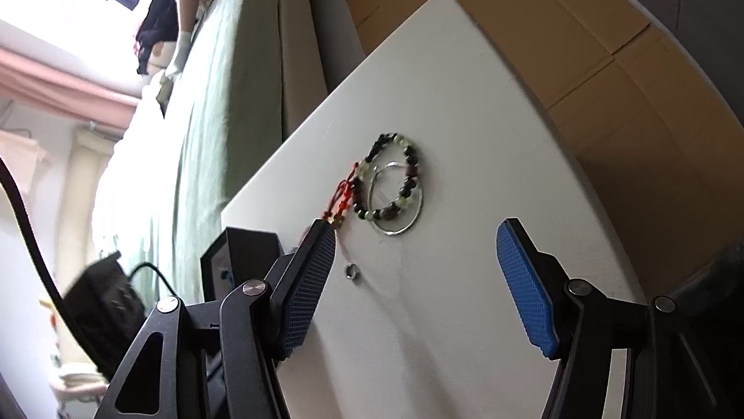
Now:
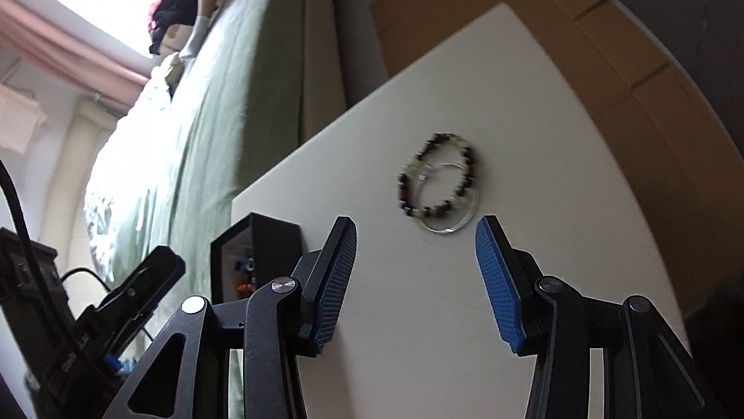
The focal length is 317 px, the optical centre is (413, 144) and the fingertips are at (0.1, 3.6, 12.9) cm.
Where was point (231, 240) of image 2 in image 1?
[217, 253]
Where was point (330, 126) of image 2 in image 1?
[295, 132]
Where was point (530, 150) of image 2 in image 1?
[470, 143]
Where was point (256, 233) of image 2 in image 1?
[232, 247]
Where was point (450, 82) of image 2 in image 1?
[391, 78]
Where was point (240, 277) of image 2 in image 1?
[228, 285]
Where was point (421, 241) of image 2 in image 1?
[376, 243]
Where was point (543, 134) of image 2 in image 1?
[482, 125]
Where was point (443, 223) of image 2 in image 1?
[394, 224]
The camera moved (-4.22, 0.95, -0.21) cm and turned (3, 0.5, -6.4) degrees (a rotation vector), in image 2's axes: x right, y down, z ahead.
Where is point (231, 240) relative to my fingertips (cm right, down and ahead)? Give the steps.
Match in image 1: (217, 253)
Lens distortion: too large to triangulate
Depth by eye ~ 28.5 cm
Right of the camera ~ -19.4 cm
Down from the camera ~ 10.2 cm
From the fingertips = (right, down, depth) - fingertips = (-19.4, 10.2, 28.5) - (0.1, 3.6, 12.9) = (-19.5, 6.6, 15.6) cm
Would the fingertips close on that exact spot? no
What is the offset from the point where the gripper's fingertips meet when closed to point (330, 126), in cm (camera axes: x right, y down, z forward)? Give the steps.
Match in image 1: (295, 132)
Lens distortion: too large to triangulate
Depth by eye ~ 32.3 cm
Right of the camera ~ -8.7 cm
Down from the camera ~ -1.9 cm
From the fingertips = (right, down, depth) - fingertips = (-8.7, -1.9, 32.3) - (0.1, 3.6, 12.9) = (-8.8, -5.5, 19.4) cm
Would the fingertips close on that exact spot? no
